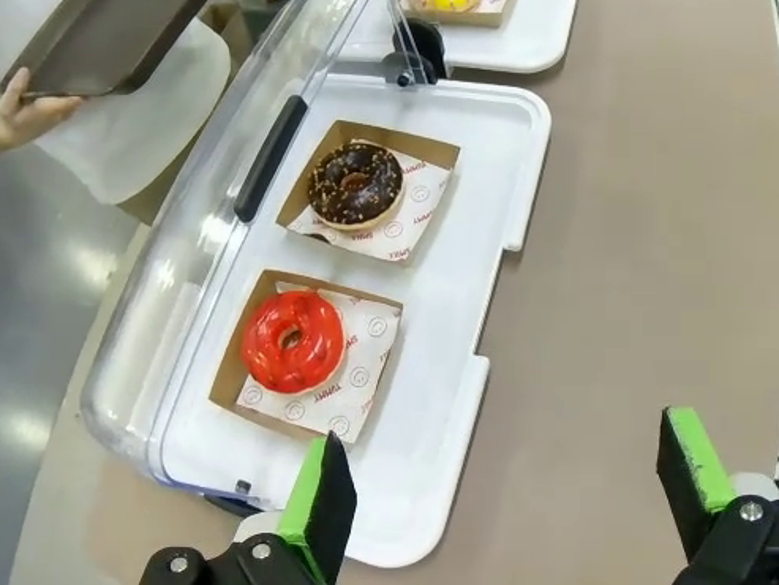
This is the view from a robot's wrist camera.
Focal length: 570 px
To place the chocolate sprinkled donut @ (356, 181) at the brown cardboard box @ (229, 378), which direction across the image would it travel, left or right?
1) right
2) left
2)
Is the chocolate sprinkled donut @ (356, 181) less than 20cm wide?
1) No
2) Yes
2)
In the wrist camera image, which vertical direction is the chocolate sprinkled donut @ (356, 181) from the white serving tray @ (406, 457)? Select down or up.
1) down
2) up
2)
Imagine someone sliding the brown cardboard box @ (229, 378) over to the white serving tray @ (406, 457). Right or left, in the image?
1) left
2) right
2)
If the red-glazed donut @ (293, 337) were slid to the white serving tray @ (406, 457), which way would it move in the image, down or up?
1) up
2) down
2)
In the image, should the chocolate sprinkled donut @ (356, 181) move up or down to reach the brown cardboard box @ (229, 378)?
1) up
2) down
2)
